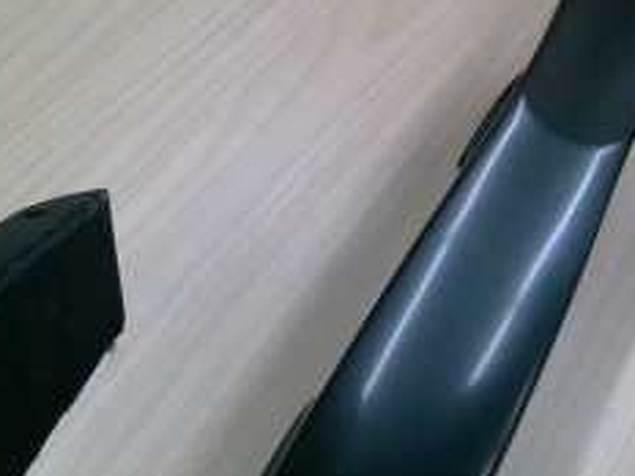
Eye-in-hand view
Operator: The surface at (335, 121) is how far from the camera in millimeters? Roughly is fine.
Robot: Approx. 240 mm.
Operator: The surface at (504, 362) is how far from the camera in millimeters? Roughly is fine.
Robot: Approx. 116 mm.
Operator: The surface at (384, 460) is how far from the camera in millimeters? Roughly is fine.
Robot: Approx. 115 mm.
